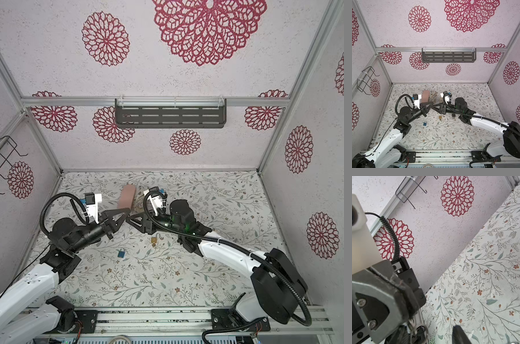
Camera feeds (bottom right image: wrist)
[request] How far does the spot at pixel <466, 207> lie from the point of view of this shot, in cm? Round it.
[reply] 63 cm
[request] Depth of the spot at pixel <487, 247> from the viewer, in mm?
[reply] 505 mm
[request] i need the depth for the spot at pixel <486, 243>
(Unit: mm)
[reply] 525 mm
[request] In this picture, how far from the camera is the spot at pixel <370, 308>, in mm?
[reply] 112 mm
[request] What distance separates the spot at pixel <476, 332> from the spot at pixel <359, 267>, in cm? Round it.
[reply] 34 cm
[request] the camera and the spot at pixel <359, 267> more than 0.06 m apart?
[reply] yes
